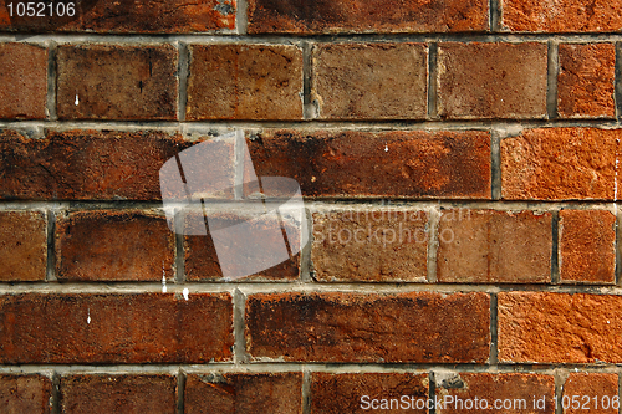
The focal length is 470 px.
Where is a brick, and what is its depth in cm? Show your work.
Pixel: (377, 162)
Edge pixels: (250, 157), (489, 167)
Size in pixels = √((489 - 250)² + (167 - 157)²) = 239 px
Real size ≈ 21.8 cm
Distance from the camera = focal length × real size / size in pixels = 470 × 21.8 / 239 = 42.9 cm
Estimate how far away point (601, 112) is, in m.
0.434
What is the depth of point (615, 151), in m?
0.433
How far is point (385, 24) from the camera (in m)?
0.432
